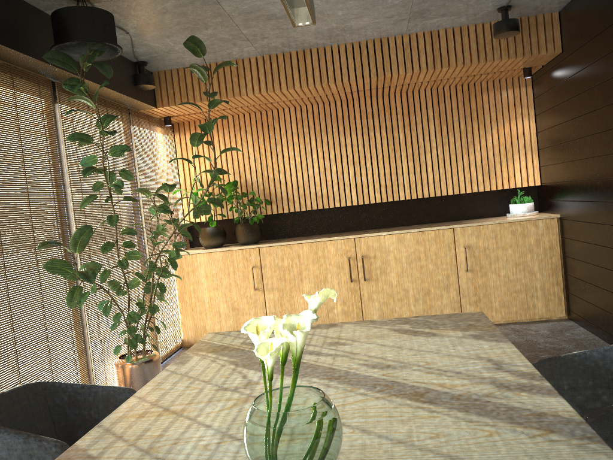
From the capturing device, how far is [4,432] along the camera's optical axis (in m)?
2.34

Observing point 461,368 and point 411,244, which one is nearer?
point 461,368

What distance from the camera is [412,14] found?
17.4 feet

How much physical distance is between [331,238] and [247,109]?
206cm

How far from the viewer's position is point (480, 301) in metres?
6.55

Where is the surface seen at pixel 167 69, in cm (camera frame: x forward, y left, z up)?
(632, 166, 190)

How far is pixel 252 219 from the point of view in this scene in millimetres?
7666

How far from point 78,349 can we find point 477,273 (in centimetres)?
454

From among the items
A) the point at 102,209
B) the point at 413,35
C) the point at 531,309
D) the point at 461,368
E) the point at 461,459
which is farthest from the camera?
the point at 531,309

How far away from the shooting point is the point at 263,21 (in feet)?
16.5

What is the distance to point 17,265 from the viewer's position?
158 inches

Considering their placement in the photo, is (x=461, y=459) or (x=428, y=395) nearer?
(x=461, y=459)

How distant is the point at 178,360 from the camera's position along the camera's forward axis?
9.85ft

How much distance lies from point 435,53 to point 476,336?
403 centimetres

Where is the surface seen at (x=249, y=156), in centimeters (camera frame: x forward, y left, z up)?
(761, 82, 106)

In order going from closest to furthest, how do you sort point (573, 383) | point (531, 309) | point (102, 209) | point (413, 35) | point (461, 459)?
point (461, 459)
point (573, 383)
point (102, 209)
point (413, 35)
point (531, 309)

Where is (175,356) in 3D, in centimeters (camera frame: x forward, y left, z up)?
(671, 166, -159)

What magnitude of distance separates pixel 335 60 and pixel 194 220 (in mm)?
3037

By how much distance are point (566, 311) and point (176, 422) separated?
5.71 m

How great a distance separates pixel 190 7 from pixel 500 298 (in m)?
4.78

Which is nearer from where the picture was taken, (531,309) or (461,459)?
(461,459)

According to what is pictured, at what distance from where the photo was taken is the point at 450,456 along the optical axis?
1601 mm

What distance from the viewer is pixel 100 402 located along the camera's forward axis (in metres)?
2.90
